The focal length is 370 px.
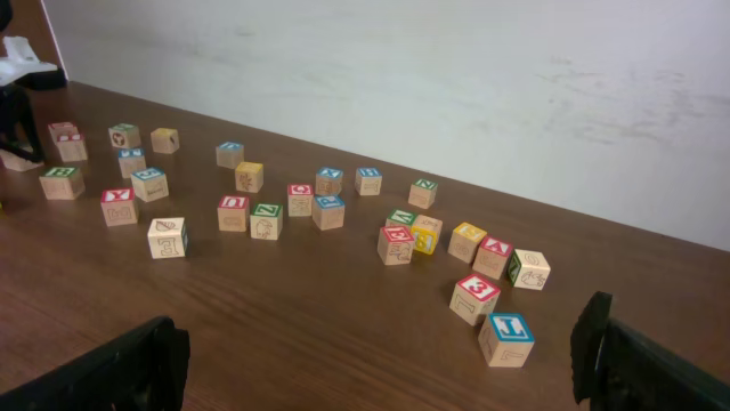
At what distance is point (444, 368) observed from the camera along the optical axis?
0.295 m

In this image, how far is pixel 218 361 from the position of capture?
0.911 ft

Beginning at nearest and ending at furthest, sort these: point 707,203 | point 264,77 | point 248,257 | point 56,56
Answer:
point 248,257 < point 707,203 < point 264,77 < point 56,56

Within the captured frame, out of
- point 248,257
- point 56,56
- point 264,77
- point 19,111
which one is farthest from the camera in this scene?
point 56,56

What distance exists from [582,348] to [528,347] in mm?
229

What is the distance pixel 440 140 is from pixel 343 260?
304 mm

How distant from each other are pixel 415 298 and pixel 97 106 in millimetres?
767

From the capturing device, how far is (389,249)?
394 millimetres

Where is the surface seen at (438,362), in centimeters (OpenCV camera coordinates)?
(6.2, 12.8, 29.9)

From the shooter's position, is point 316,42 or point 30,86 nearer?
point 30,86

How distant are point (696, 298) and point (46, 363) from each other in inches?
24.34

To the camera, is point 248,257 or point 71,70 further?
point 71,70

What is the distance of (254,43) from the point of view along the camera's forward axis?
664mm

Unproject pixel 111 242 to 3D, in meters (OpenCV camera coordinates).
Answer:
(-0.261, 0.040, 0.383)

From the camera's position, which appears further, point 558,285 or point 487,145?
point 487,145

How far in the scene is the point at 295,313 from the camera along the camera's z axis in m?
0.328

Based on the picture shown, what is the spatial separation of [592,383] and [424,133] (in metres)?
0.555

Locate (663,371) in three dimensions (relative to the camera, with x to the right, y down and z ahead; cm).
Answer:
(5.4, 3.0, 6.5)

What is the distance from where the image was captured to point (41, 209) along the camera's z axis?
16.61 inches

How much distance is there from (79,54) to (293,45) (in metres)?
0.582

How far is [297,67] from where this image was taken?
65.2cm

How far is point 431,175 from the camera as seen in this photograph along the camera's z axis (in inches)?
24.71

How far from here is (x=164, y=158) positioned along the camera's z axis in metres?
0.577
